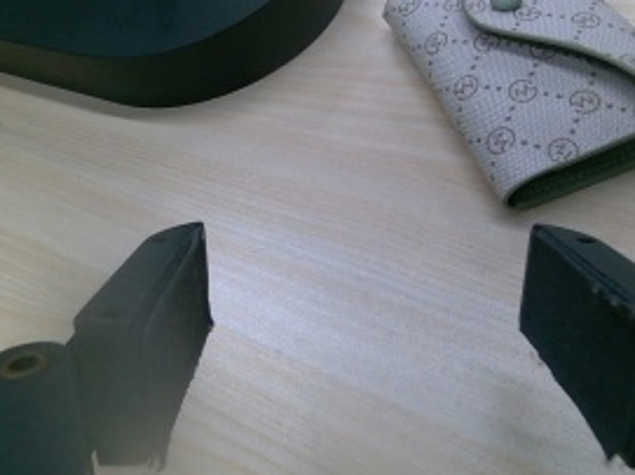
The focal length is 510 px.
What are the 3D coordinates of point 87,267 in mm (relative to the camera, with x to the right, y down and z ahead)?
(-85, 11, 187)

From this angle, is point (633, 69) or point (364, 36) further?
point (364, 36)

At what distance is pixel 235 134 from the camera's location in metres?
0.204

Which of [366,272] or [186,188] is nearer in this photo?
[366,272]

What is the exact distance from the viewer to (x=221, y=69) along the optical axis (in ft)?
0.671

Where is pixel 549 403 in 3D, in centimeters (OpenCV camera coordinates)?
(5.9, 4.2, 13.0)

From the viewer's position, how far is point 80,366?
2.64 inches

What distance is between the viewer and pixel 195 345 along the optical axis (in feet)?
0.306

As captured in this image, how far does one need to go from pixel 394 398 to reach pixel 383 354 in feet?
0.042

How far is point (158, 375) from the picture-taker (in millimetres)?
74

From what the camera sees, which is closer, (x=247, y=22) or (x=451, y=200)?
(x=451, y=200)

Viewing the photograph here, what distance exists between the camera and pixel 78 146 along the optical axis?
0.223 metres

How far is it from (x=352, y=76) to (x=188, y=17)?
10.0 centimetres

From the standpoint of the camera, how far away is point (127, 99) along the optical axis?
0.223 meters

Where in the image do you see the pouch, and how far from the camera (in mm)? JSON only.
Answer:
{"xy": [540, 73], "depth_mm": 155}

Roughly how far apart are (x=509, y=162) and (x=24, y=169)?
0.660ft

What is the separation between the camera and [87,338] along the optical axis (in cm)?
6.7

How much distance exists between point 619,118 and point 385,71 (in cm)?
8.9
